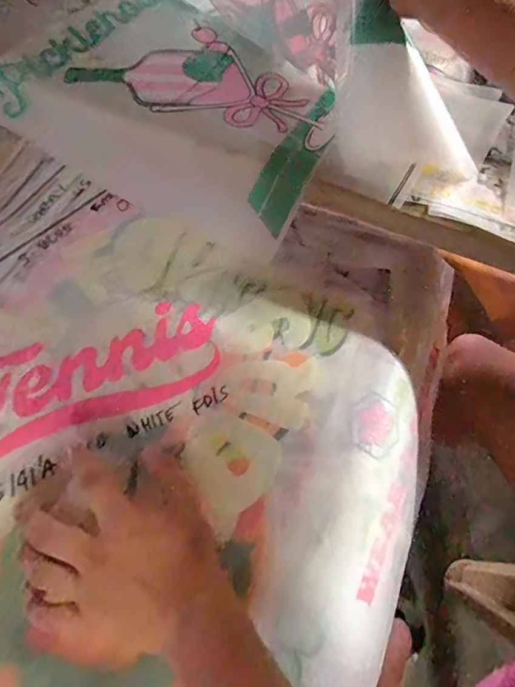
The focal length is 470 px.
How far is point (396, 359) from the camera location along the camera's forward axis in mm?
477

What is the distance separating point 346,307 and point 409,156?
17.3 cm

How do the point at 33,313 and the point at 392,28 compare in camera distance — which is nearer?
the point at 392,28

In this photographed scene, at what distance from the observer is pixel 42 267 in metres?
0.567

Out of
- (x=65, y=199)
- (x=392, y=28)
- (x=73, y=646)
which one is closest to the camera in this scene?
(x=392, y=28)

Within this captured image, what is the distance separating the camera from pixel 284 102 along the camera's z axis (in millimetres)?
492

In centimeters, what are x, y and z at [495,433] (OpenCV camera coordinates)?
(33.2, 12.1, 64.8)

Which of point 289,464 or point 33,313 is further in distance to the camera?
point 33,313

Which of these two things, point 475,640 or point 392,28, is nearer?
point 392,28

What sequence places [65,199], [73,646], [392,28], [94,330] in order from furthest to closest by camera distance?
[65,199] → [94,330] → [73,646] → [392,28]

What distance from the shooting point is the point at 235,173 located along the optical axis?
0.507 metres

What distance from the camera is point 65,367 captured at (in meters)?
0.509

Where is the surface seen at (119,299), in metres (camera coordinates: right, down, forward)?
(-0.140, -0.054, 0.530)

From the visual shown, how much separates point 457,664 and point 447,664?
0.016 metres

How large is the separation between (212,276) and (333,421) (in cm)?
19.7

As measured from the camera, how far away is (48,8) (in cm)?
57.6

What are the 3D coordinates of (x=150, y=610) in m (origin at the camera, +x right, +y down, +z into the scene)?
(-0.067, 0.179, 0.411)

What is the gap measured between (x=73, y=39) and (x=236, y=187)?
277mm

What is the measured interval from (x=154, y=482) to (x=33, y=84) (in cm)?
43.9

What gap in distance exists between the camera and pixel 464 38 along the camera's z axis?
312mm

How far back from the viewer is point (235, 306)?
1.660 ft

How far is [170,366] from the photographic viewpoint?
0.497 meters

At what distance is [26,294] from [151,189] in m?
0.168
